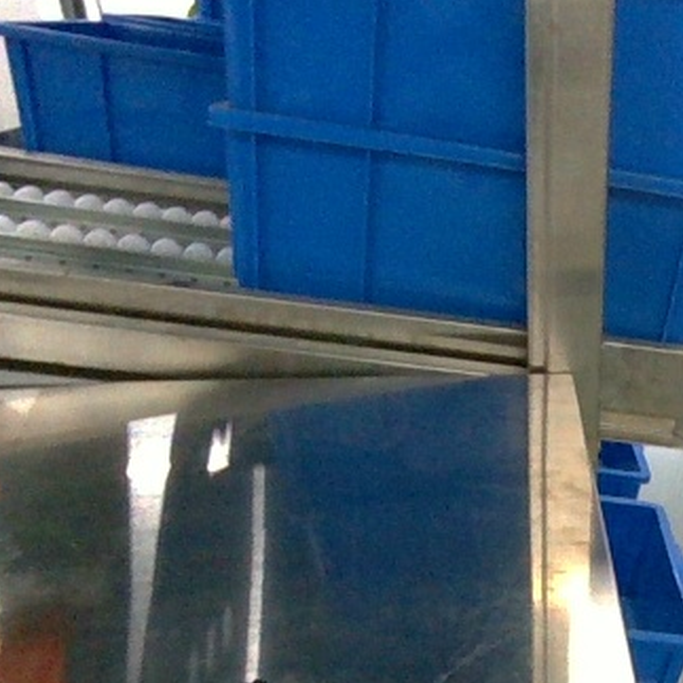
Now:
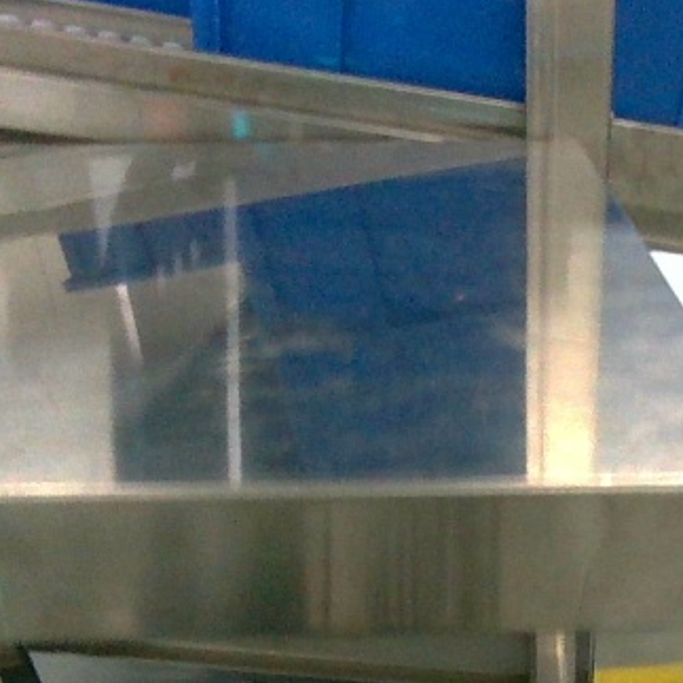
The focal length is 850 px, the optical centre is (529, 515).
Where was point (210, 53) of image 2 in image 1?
[250, 291]
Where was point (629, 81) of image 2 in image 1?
[619, 294]
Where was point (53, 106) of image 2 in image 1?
[116, 347]
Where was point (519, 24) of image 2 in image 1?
[521, 259]
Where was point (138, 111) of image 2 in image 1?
[189, 349]
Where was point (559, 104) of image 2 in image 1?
[556, 336]
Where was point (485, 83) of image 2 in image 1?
[492, 308]
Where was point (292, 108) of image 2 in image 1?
[322, 338]
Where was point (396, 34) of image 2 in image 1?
[413, 267]
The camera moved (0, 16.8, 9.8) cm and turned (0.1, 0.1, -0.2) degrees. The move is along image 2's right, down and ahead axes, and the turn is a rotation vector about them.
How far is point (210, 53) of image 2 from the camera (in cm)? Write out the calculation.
Same point in image 1: (250, 291)
Lens distortion: small
Without the rotation = (250, 291) rotated by (-0.1, -0.1, 0.2) degrees = (249, 291)
Shift in y = 291 - 53 = 238 px
Pixels from centre = 291 - 515 = -224 px
Depth = (focal length * move down - pixels from centre * move ahead) / shift = (850 * 16.8 - (-224) * 9.8) / 238 = (14280 - (-2195.2)) / 238 = 16475.2 / 238 = 69.2 cm
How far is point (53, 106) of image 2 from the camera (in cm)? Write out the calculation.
Same point in image 1: (116, 347)
Lens distortion: small
Without the rotation = (116, 347) rotated by (-0.1, -0.1, 0.2) degrees = (115, 347)
Shift in y = 347 - 106 = 241 px
Pixels from centre = 347 - 515 = -168 px
Depth = (focal length * move down - pixels from centre * move ahead) / shift = (850 * 16.8 - (-168) * 9.8) / 241 = (14280 - (-1646.4)) / 241 = 15926.4 / 241 = 66.1 cm
